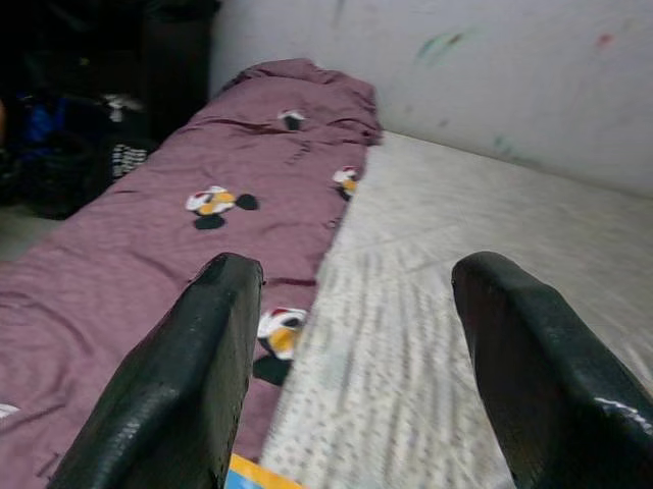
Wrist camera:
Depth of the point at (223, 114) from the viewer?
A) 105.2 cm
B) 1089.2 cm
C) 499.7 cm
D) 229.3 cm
A
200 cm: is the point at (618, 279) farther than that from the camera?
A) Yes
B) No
B
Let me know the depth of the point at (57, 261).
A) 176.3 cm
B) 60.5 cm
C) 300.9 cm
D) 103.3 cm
B
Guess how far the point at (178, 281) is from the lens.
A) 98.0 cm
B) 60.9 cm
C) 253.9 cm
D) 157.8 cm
B
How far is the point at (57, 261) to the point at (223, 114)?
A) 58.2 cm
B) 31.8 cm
A
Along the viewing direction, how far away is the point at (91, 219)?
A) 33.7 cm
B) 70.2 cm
B
